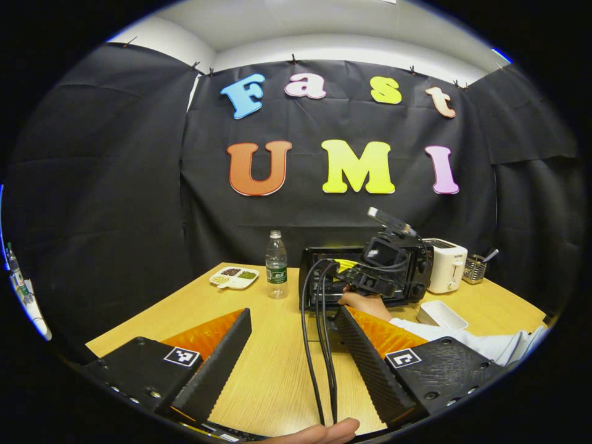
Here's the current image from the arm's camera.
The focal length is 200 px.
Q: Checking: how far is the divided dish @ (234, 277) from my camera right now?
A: about 634mm
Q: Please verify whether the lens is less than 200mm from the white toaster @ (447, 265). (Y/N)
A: N
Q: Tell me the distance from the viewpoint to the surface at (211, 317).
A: about 393mm
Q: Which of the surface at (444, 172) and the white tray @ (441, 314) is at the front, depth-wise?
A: the white tray @ (441, 314)
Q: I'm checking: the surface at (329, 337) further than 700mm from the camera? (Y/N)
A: N
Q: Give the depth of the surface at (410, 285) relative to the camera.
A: about 386mm
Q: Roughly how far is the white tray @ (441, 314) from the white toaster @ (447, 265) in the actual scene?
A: about 173mm
